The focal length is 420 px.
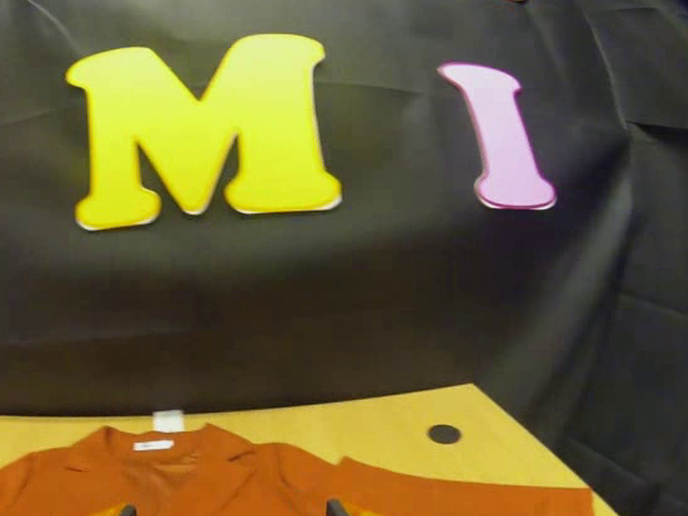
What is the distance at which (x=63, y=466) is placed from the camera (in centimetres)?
40.2

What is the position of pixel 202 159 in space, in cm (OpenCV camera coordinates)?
(-18.3, -15.9, 52.3)

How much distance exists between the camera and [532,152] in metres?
0.693

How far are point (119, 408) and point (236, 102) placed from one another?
601 millimetres

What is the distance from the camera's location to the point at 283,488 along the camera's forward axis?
41.8 cm

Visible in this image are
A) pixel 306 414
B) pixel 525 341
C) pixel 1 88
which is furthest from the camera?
pixel 525 341

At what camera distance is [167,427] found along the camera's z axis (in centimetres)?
56.8

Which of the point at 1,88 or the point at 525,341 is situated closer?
the point at 1,88

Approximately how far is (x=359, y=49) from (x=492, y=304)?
1.785ft

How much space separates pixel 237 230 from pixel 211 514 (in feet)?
1.377

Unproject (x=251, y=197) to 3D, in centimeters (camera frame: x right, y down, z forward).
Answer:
(-12.3, -9.7, 55.0)

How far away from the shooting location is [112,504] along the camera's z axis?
13.49 inches

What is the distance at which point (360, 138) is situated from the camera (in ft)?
1.943

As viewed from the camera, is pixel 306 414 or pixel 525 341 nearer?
pixel 306 414

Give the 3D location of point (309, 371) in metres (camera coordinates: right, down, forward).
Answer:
(-0.053, 0.215, 0.660)

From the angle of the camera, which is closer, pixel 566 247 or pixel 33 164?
pixel 33 164

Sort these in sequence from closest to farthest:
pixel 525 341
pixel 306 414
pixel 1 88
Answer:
pixel 1 88
pixel 306 414
pixel 525 341

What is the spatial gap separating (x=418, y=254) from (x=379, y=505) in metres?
0.418

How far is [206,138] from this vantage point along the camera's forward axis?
521 mm

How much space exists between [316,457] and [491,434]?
29.7 centimetres

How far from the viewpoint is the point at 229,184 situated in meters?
0.539

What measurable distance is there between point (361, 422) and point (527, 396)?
426mm

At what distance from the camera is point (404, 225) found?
0.628m
